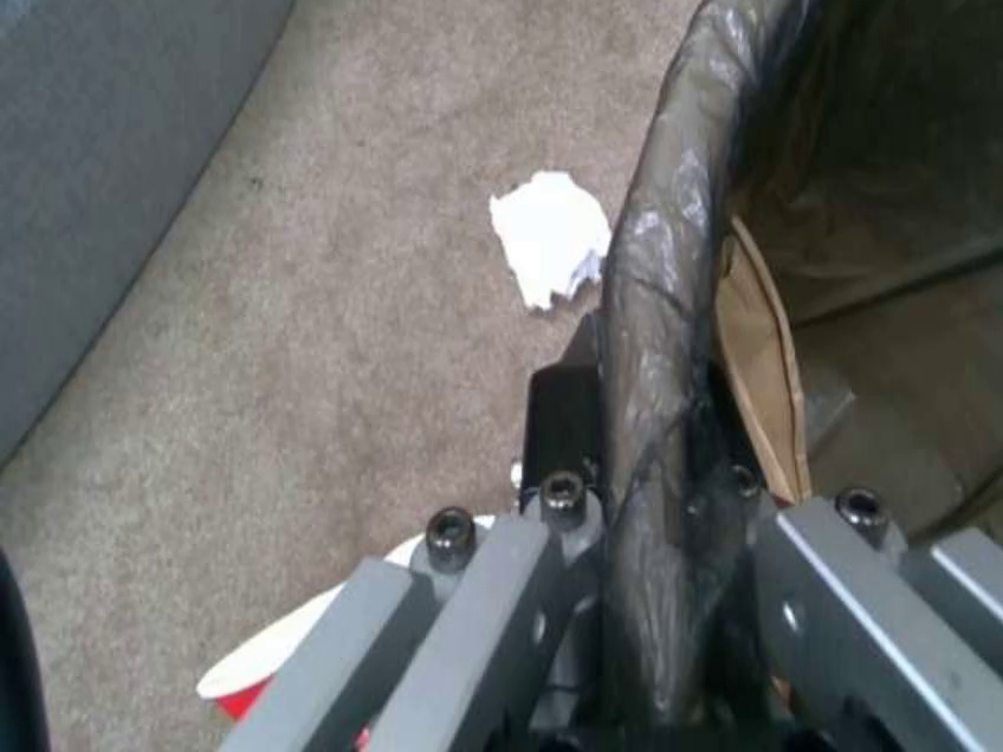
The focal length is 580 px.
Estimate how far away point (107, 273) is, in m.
0.464
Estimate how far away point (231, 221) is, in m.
0.529
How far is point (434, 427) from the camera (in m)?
0.460
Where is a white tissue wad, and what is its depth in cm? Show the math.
Position in the image: (550, 224)
Endpoints: (531, 178), (577, 288)
Span in pixels = √((577 - 531)² + (288 - 178)²) = 119 px
Actual span ≈ 10.5 cm
Distance = focal length × actual span / span in pixels = 580 × 10.5 / 119 = 51.2 cm
